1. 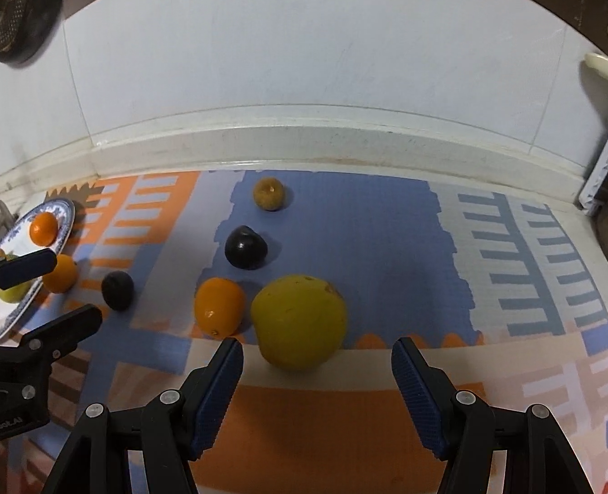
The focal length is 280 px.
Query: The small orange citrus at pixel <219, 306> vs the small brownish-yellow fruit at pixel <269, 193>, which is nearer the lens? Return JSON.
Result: {"result": "small orange citrus"}
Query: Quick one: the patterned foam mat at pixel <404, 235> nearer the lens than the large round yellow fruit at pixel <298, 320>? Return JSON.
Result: {"result": false}
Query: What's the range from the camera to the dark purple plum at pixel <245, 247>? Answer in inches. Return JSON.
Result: {"result_in": 7}
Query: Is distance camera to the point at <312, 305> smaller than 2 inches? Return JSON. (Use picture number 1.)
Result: {"result": false}
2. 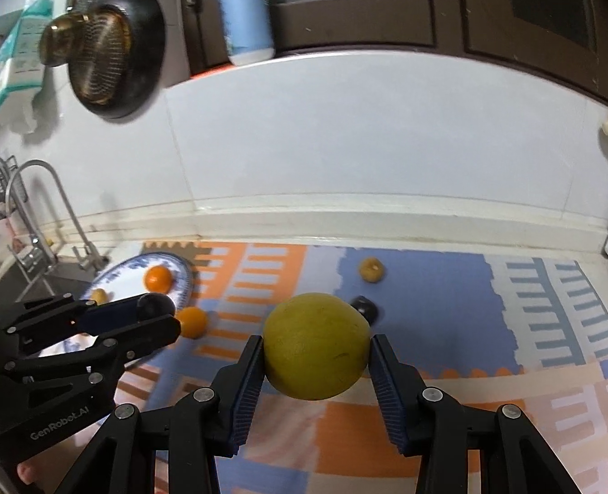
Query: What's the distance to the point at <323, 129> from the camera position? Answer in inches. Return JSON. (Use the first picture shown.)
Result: {"result_in": 11}
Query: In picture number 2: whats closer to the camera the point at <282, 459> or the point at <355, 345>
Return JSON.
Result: {"result": "point at <355, 345>"}
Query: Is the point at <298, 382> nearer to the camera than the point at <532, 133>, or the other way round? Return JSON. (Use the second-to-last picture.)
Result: {"result": "point at <298, 382>"}
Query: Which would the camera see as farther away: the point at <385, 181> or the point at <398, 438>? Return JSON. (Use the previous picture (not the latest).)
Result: {"result": "point at <385, 181>"}
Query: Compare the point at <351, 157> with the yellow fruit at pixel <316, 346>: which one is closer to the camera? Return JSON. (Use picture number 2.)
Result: {"result": "yellow fruit at pixel <316, 346>"}
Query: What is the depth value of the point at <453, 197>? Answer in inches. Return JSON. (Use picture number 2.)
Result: {"result_in": 13}
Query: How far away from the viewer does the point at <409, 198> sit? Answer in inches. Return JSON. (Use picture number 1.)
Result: {"result_in": 10}
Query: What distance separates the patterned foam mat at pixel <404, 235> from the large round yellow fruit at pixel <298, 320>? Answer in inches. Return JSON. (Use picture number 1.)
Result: {"result_in": 5}
